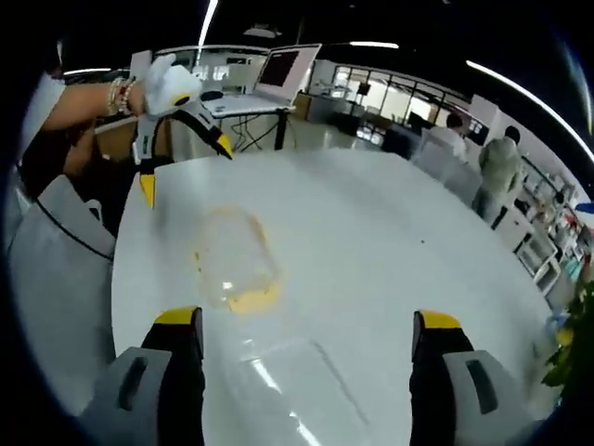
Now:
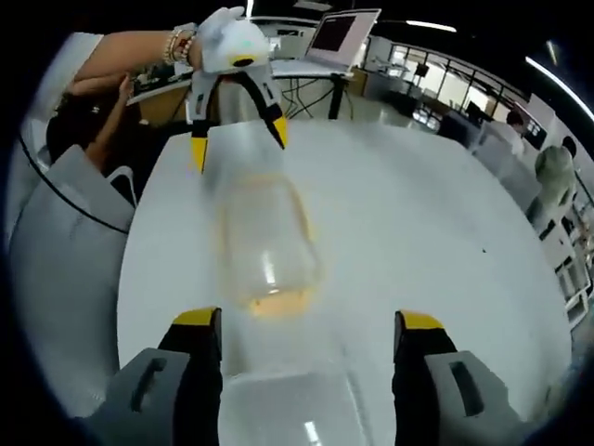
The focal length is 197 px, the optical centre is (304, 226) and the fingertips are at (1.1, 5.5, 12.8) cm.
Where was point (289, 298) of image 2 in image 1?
[257, 296]
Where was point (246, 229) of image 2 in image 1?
[214, 248]
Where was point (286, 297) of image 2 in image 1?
[255, 295]
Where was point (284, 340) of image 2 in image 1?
[259, 327]
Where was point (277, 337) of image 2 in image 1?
[253, 326]
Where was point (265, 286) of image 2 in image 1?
[236, 288]
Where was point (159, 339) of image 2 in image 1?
[143, 339]
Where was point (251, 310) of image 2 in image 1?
[228, 308]
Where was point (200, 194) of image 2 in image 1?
[169, 225]
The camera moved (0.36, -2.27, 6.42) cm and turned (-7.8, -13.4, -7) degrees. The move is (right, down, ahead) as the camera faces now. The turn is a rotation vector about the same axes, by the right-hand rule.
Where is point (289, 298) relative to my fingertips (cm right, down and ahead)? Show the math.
Same point in image 1: (257, 296)
Lens distortion: small
With the camera's turn undone = (257, 296) rotated by (7.8, 13.4, 7) degrees = (299, 262)
Parallax in y = 262 − 298 = -36 px
Pixels from centre = 262 − 226 = 36 px
Depth = (focal length × move down − pixels from centre × move ahead) ÷ parallax = (197 × (-2.27) − 36 × 6.42) ÷ (-36) = (-447.19 − 231.12) ÷ (-36) = -678.31 ÷ (-36) = 18.8 cm
Right of the camera ≈ -1.5 cm
Down from the camera ≈ 7.3 cm
Offset = (right, down, depth) − fingertips = (-1.5, 7.3, 18.8) − (1.1, 5.5, 12.8) = (-2.6, 1.8, 6.0) cm
Between the fingers? no
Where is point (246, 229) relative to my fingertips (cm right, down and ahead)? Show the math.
Same point in image 1: (214, 248)
Lens distortion: too large to triangulate
Estimated depth ≈ 24.3 cm
Right of the camera ≈ -7.4 cm
Down from the camera ≈ 0.5 cm
Offset = (right, down, depth) − fingertips = (-7.4, 0.5, 24.3) − (1.1, 5.5, 12.8) = (-8.5, -5.0, 11.5) cm
Between the fingers? no
